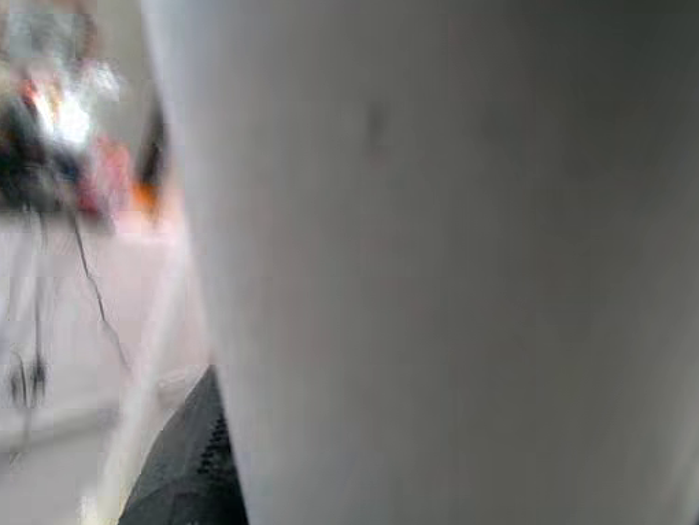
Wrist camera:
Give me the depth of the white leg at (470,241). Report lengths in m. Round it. About 0.05 metres.
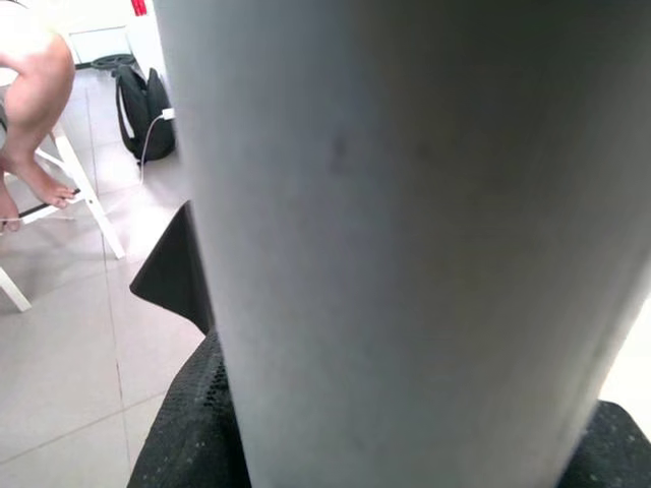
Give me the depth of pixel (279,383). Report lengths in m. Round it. About 0.06 metres.
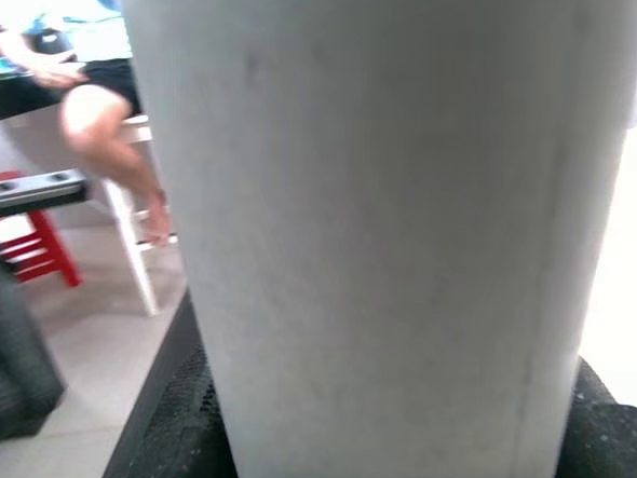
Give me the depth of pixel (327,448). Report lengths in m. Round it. About 0.06 metres.
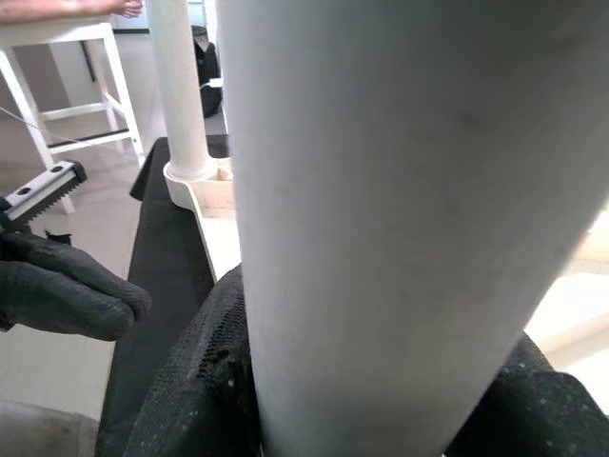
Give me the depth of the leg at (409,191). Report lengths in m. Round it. About 0.04 metres.
